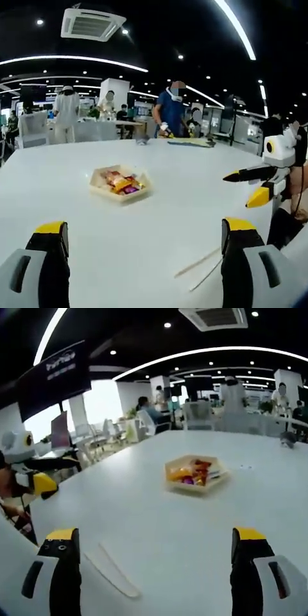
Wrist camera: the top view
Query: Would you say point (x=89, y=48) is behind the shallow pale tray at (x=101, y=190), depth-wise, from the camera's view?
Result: yes
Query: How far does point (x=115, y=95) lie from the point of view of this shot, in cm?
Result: 520 cm
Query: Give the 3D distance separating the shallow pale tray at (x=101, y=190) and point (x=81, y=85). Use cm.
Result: 668 cm
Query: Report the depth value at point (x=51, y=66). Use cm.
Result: 309 cm
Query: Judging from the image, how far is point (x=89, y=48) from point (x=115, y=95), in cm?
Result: 266 cm
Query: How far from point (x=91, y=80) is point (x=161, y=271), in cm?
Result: 676 cm
